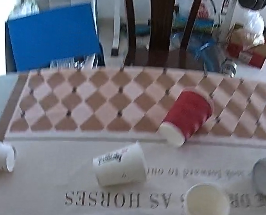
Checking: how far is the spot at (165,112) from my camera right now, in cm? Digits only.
59.1
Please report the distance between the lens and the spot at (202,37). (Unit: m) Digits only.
2.024
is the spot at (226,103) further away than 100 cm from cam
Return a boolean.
false
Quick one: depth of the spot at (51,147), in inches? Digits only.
19.9
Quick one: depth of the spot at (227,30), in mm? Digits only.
2185
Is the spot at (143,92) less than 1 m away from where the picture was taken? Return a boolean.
true
